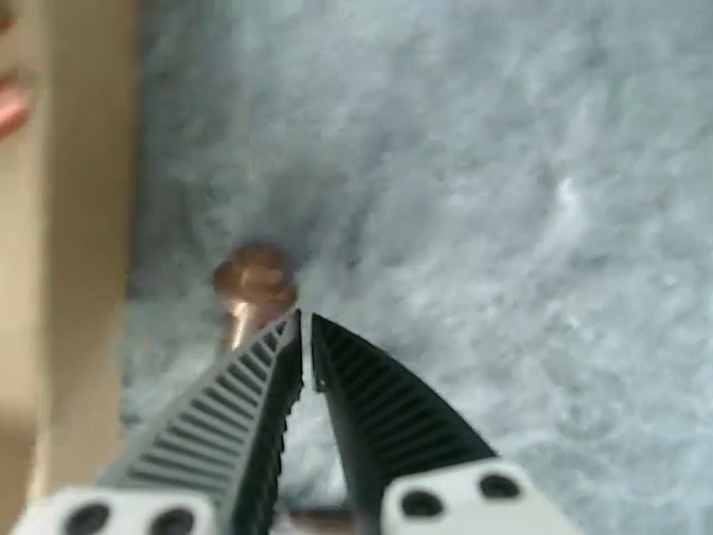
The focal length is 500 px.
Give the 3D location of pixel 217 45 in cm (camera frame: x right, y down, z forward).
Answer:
(-2.8, -4.5, 10.1)

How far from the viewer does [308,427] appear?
0.14 meters

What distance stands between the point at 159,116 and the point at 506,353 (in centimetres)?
9.7

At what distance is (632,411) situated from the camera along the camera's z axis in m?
0.13

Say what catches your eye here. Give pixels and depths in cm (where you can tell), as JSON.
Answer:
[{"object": "copper bolt", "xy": [252, 279], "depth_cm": 11.5}, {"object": "box wall", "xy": [77, 222]}]

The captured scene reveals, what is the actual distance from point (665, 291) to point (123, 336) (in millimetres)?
132

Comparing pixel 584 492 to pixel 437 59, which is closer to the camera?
pixel 437 59

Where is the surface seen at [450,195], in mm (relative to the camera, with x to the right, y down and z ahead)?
(20, -16, 109)

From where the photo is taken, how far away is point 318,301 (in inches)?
4.83

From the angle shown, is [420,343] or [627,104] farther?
[420,343]

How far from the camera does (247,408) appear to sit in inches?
3.60

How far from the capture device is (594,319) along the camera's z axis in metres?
0.12

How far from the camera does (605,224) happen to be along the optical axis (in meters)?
0.11

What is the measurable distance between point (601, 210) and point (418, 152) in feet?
0.14

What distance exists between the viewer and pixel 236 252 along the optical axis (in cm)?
11.8

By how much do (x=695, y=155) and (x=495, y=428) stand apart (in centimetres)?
7.9

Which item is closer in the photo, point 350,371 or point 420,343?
point 350,371

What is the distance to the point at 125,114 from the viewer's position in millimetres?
107
